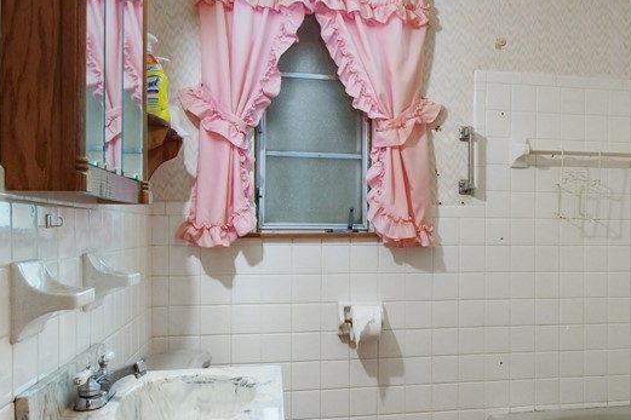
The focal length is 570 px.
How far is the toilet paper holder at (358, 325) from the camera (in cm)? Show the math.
Edge pixels: (355, 303), (355, 347)
Physical size: about 16.8 cm
Size in pixels = 347 - 303 = 44 px
Distance = focal length * physical size / size in pixels = 570 * 16.8 / 44 = 217.6 cm
